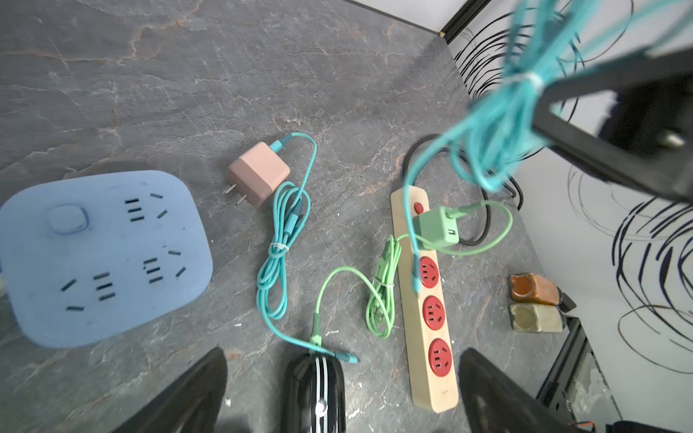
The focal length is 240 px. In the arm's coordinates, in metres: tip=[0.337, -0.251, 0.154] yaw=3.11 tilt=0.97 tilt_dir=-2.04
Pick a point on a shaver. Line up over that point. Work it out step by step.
Shaver: pixel (315, 393)
Going straight down, the gripper lands at: (256, 336)
Offset right in the image ≈ 0.044 m
Offset up in the image ≈ -0.040 m
Image right, in the arm's axes = (cos(yaw), sin(yaw)) = (cos(3.11), sin(3.11)) = (-1.000, 0.032)
Image up, in the arm's axes = (-sin(yaw), cos(yaw)) = (-0.032, -1.000)
Move = offset right · image right + offset up · image up = 0.044 · (-1.000, 0.032) + (-0.040) · (-0.032, -1.000) = (-0.043, 0.041) m
Target = tip + move = (0.337, -0.251) + (-0.043, 0.041) = (0.294, -0.210) m
Distance to move = √((-0.043)² + 0.041²) = 0.059 m
Lined up before the move (within 0.02 m)? 0.059 ≥ 0.02, so no
